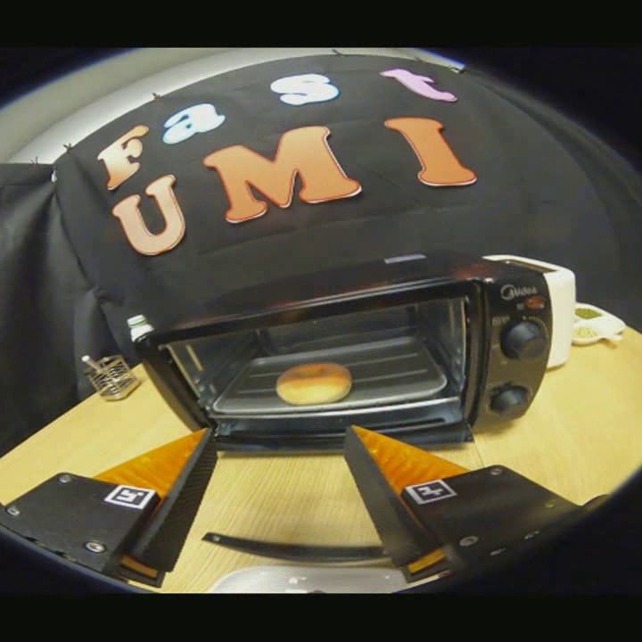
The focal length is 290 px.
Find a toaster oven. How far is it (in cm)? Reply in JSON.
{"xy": [342, 357], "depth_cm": 36.4}
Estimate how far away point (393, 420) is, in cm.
25.5
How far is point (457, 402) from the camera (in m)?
0.223
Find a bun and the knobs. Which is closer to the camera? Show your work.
Bun: pixel (314, 382), depth ≈ 26.7 cm
Knobs: pixel (522, 339), depth ≈ 15.9 cm
Comparison: 15.9 < 26.7
Closer to the camera: knobs
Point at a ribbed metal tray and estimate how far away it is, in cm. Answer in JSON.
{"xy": [396, 370], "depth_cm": 29.2}
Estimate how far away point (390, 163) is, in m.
0.660
